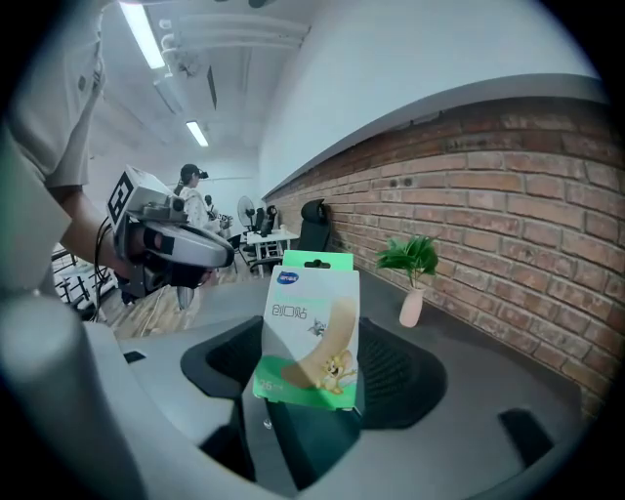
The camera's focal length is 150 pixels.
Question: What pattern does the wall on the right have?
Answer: It has a pattern of reddish-brown bricks with lighter mortar lines between them.

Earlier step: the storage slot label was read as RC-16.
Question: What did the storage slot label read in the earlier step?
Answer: The storage slot label read RC-16.

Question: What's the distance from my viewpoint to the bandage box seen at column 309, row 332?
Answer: approximately 8.8 centimetres

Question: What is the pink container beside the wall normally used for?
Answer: Holding plants or flowers

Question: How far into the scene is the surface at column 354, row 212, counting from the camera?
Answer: approximately 83.2 centimetres

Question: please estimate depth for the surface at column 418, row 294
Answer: approximately 35.3 centimetres

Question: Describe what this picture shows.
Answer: A gripper holds a green and white box above a grey table with a small potted plant, beside a brick wall, with people wearing or holding equipment in the room behind.

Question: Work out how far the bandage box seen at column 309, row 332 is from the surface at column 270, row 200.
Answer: approximately 368.9 centimetres

